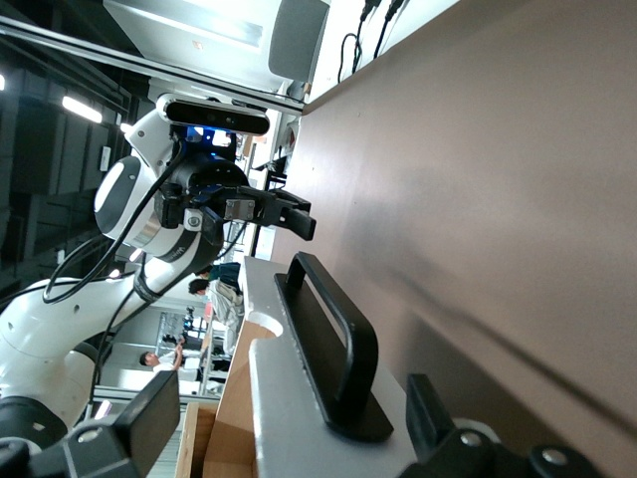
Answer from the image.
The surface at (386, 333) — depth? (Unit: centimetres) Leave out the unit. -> 44.9
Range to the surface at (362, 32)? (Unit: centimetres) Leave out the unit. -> 80.4
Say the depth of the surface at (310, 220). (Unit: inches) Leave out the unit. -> 14.1
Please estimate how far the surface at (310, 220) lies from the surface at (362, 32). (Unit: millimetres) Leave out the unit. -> 619
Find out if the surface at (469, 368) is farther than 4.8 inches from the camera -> Yes.
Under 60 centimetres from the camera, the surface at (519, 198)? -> Yes.
